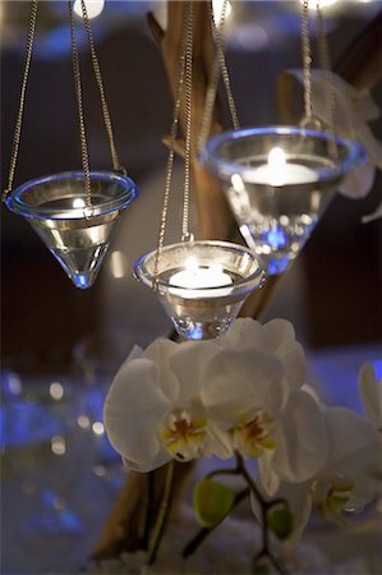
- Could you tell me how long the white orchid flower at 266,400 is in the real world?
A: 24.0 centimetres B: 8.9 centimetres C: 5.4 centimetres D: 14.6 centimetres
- B: 8.9 centimetres
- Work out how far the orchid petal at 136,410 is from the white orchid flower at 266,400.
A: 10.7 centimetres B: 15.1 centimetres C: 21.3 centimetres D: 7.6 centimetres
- D: 7.6 centimetres
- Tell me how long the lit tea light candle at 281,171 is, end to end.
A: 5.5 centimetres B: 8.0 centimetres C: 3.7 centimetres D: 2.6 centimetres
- C: 3.7 centimetres
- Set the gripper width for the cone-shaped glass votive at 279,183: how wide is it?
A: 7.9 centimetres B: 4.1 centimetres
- A: 7.9 centimetres
